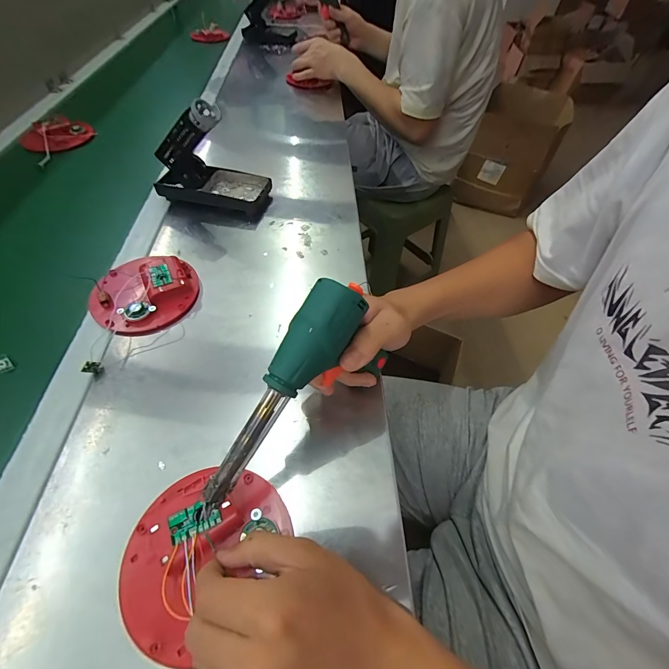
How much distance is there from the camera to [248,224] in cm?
51.9

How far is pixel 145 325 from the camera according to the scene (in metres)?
0.380

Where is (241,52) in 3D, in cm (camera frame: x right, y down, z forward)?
(-29.1, -88.2, 104.0)

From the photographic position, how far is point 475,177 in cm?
176.2

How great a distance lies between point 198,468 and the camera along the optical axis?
28.9 cm

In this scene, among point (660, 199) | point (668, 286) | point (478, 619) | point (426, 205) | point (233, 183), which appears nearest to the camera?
point (668, 286)

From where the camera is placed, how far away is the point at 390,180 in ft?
3.195

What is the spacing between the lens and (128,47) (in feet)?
3.913

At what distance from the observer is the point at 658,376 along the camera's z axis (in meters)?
0.201

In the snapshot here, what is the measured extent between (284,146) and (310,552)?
261.2 centimetres

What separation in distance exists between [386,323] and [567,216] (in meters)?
0.241

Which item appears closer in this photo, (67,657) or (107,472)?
(67,657)

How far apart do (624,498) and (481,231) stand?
6.263 feet

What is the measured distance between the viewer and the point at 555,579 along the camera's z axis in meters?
0.281

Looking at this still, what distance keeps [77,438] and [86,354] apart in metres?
0.098

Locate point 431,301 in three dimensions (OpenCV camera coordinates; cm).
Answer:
(10.0, -3.4, 34.3)

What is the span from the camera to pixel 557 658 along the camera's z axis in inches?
10.92

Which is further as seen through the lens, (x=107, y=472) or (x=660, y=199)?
(x=107, y=472)

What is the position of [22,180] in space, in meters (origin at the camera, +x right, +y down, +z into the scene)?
(-0.575, -0.284, 0.612)

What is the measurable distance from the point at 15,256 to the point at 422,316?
2.776ft

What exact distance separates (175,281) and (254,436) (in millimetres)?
254

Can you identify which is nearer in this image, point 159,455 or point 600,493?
point 600,493

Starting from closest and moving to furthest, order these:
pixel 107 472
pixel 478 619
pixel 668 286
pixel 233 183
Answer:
pixel 668 286 → pixel 107 472 → pixel 478 619 → pixel 233 183
